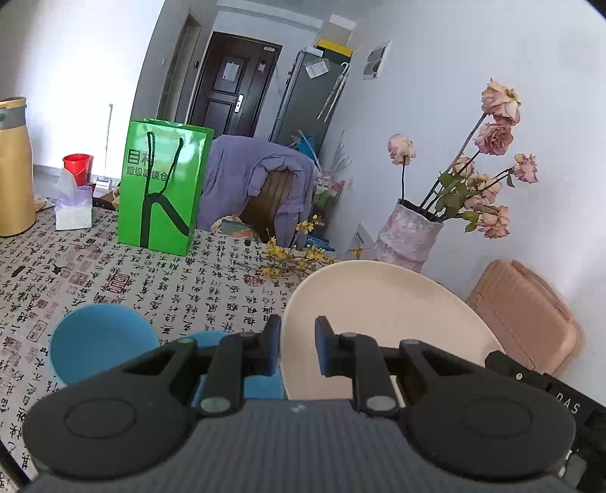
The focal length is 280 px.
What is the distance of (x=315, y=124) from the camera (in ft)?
9.73

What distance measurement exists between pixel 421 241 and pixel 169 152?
0.58 metres

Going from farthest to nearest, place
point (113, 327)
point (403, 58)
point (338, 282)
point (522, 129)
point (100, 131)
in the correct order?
point (100, 131) > point (403, 58) > point (522, 129) > point (113, 327) > point (338, 282)

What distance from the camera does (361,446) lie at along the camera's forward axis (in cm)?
4.5

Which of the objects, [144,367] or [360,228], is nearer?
[144,367]

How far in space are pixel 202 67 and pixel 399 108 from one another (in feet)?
12.97

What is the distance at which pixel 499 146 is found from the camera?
37.5 centimetres

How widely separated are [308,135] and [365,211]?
1.66 m

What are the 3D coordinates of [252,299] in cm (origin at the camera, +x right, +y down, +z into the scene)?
(-9.5, 9.5, 56.5)

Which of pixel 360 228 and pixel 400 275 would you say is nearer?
pixel 400 275

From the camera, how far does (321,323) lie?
126mm

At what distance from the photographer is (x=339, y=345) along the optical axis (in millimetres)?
101

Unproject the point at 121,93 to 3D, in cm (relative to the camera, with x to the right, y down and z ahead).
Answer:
(-174.0, -155.7, 204.0)

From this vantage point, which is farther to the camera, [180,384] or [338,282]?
[338,282]

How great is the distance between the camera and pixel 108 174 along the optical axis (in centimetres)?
243.6

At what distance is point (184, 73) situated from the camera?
331.2cm

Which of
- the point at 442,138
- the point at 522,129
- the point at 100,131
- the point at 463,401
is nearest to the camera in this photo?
the point at 463,401

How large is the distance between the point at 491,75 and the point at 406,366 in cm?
126.3

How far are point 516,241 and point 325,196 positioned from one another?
158.2 centimetres

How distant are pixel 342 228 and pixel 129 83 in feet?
8.01

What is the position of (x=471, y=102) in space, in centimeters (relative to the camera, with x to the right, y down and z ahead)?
(72.8, -63.4, 90.9)

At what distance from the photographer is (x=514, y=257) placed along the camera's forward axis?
65.3 cm

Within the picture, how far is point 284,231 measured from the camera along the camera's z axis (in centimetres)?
129.6
